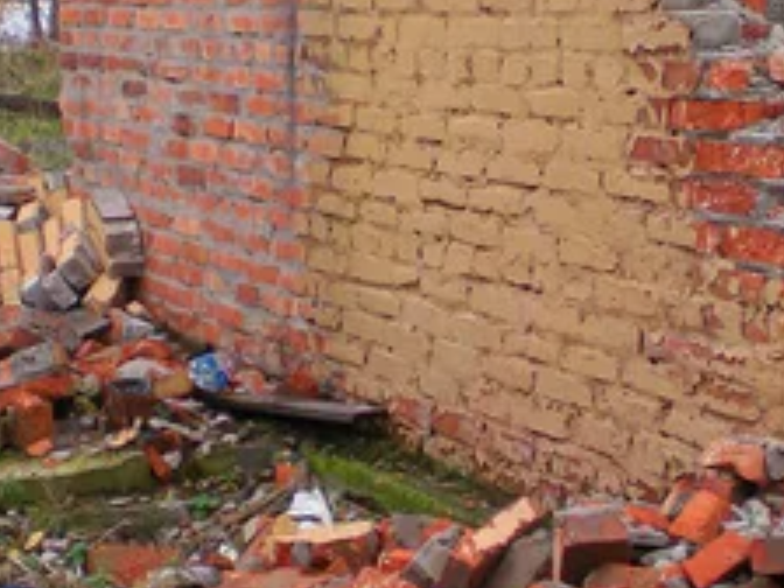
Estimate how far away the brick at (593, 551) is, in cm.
344.9
